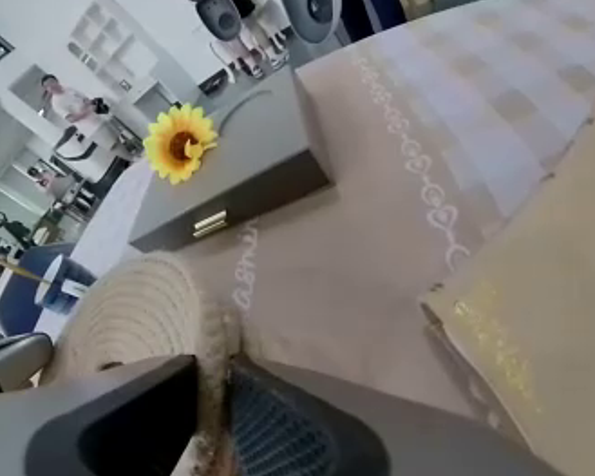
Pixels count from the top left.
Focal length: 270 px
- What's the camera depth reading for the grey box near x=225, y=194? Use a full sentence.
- The camera is separated from the grey box near x=225, y=194 by 24 cm.
